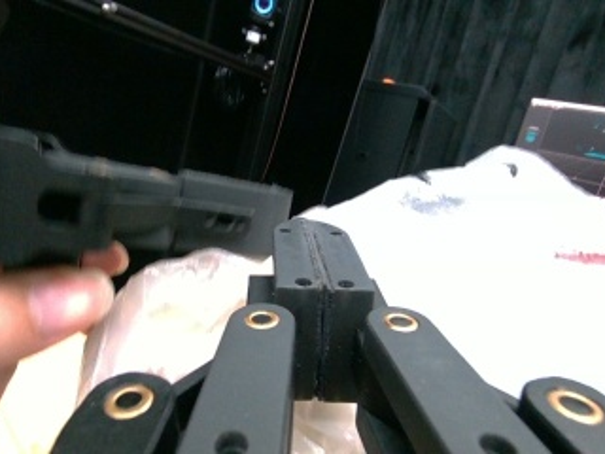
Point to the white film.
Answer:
(484, 275)

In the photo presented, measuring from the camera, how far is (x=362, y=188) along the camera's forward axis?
161.0 centimetres

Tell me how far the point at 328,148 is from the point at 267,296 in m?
1.386

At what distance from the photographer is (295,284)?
0.097m

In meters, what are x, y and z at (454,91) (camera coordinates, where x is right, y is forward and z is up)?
(0.741, 2.066, 0.662)

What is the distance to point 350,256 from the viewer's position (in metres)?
0.114

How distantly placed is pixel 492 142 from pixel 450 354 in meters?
2.127

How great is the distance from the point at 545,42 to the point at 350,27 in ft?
3.348

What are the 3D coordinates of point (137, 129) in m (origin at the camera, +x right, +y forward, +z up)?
(-0.502, 1.209, 0.295)

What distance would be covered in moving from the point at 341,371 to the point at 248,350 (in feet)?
0.112

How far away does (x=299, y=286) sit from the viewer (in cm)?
9.7

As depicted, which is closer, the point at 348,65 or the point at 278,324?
the point at 278,324

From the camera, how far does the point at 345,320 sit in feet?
0.321

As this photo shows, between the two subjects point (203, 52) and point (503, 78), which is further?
point (503, 78)

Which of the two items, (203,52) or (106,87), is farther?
(203,52)

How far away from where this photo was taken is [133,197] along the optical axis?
90 mm

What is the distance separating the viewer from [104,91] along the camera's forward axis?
109.1 cm

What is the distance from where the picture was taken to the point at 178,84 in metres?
1.261
